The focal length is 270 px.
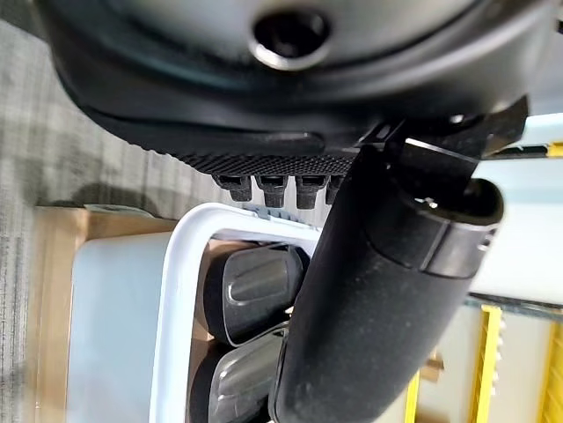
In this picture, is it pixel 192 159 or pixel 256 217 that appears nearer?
pixel 192 159

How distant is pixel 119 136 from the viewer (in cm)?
6.3

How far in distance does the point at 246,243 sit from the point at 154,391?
19.5 cm

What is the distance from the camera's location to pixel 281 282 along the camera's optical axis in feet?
1.441

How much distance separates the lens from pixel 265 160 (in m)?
0.087

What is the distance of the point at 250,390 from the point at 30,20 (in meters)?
0.710

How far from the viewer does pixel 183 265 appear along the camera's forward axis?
0.259 meters

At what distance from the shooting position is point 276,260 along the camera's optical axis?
426 millimetres

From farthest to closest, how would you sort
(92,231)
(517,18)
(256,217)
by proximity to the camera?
(92,231), (256,217), (517,18)

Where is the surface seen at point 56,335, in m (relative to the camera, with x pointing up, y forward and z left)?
(-0.182, 0.434, 0.390)

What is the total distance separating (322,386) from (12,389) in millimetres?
691

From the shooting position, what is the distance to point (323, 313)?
0.071 meters

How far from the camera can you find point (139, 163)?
635 mm

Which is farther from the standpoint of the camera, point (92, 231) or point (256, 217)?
point (92, 231)

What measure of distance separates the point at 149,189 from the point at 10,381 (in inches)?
17.36

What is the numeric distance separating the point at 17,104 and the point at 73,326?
0.383 m

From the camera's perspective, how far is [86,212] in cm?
41.1

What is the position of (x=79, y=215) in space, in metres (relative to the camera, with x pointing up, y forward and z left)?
(0.013, 0.413, 0.334)

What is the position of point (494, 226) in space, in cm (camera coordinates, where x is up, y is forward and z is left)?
(0.0, 5.5, -4.1)

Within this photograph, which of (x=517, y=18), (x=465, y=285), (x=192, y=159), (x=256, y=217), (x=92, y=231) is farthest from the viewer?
(x=92, y=231)

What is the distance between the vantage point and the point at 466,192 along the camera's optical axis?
0.203 ft

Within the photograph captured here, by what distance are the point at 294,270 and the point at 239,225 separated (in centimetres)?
21.1

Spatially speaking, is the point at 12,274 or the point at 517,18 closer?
the point at 517,18
